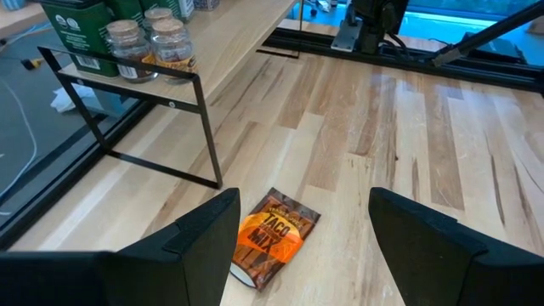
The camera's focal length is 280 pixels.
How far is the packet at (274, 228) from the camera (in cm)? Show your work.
True span ~ 12.8 cm
Endpoints: (240, 281), (294, 199)
Apparent span = sqrt((294 - 240)**2 + (281 - 199)**2) = 98 px
Depth = focal length * true span / apparent span = 280 * 12.8 / 98 = 36.6 cm
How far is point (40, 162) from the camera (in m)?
1.435
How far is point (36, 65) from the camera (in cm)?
210.5
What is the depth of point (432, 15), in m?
2.472
